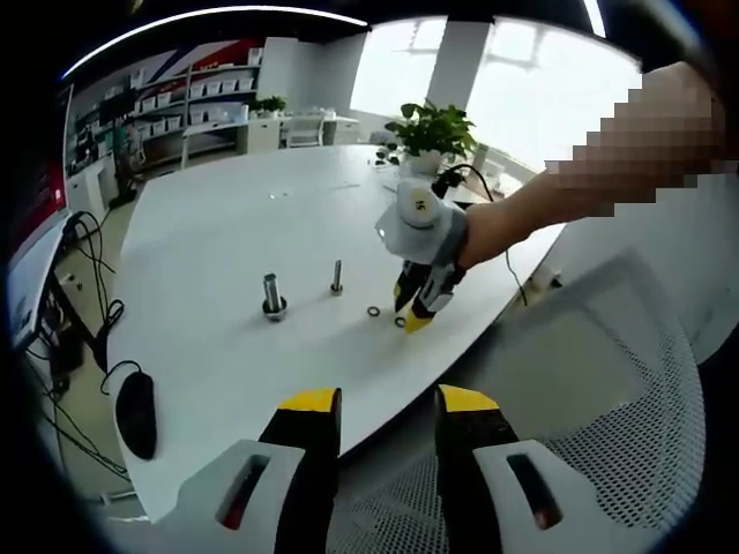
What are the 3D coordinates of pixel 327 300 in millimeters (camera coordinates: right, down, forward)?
(-86, 33, 363)

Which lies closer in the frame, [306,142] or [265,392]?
[265,392]

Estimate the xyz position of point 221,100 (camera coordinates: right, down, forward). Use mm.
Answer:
(-2876, -3151, 2681)

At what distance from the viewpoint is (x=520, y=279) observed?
533 millimetres

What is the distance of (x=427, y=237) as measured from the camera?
21.5 cm

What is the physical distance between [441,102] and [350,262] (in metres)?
3.232

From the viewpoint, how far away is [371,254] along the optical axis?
47.8 centimetres

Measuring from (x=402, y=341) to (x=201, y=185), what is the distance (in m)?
0.810

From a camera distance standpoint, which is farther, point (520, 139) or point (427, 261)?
point (520, 139)

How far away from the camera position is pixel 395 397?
26.7 cm

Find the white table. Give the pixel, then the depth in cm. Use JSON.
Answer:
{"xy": [219, 232], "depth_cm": 43.7}

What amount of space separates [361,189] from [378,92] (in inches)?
146.49

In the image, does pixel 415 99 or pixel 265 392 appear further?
pixel 415 99

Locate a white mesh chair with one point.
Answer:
(579,404)

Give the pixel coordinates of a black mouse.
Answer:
(135,418)

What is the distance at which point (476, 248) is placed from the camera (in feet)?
0.795

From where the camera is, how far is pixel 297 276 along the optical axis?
0.389m

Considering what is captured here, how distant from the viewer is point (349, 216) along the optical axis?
1.921 ft

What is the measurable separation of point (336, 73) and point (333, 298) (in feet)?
16.612

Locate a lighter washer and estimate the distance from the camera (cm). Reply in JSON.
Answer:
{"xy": [374, 312], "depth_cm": 36.5}

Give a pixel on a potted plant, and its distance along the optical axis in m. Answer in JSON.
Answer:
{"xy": [430, 132], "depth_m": 0.943}

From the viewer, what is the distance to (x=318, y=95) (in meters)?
3.797
